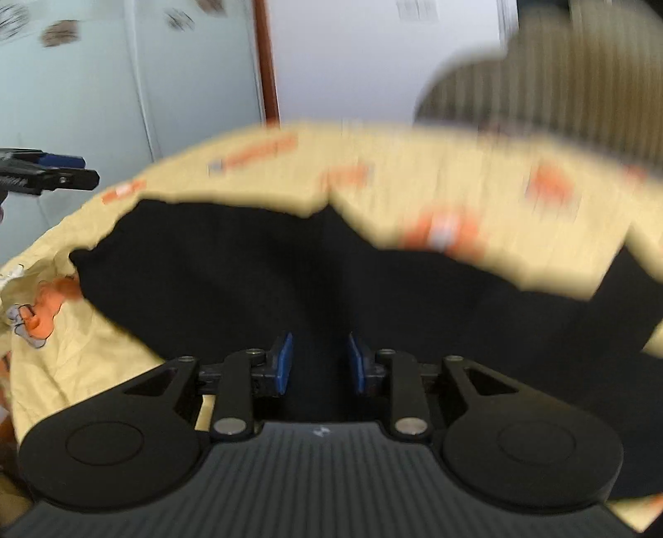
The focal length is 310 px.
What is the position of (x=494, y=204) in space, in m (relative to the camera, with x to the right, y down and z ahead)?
(0.232, -0.089, 0.375)

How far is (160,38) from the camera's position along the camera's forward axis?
0.793m

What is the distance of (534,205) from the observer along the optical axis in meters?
0.377

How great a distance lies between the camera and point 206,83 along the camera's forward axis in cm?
111.0

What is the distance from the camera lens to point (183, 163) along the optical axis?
0.608 meters

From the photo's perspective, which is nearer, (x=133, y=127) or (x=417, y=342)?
(x=417, y=342)

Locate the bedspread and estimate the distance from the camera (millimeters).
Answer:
(414, 174), 466 millimeters

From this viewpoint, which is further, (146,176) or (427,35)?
(427,35)

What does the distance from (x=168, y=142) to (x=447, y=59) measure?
1224 millimetres

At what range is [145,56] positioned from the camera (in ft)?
2.507

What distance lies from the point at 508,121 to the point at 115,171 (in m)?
1.553

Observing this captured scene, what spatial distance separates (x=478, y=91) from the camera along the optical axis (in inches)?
41.57

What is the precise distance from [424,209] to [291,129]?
570 mm

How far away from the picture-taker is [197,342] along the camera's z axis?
17.7 centimetres

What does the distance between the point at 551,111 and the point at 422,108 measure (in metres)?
0.610

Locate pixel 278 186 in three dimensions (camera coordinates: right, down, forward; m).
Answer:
(-0.071, -0.124, 0.452)

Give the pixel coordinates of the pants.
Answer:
(248,282)

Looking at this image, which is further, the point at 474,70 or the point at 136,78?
the point at 474,70

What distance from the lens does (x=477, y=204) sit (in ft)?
1.232
